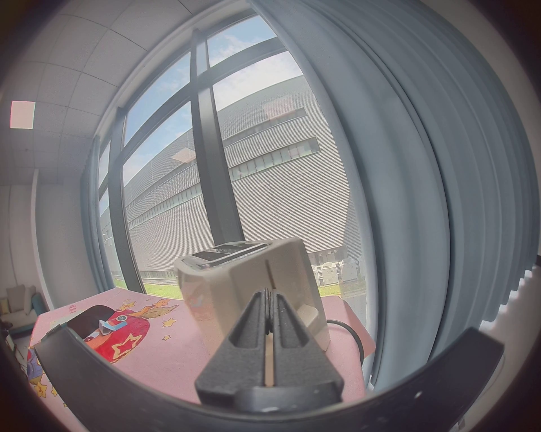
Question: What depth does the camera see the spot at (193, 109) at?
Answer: ~0.633m.

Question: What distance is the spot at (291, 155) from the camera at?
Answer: ~0.608m.

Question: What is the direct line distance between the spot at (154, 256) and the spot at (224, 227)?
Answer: ~0.909m.

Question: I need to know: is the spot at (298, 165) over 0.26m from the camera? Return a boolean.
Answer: True

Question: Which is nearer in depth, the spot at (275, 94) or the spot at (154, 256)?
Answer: The spot at (275, 94).

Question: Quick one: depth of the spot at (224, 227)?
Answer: ~0.621m.

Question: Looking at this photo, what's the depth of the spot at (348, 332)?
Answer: ~0.153m.

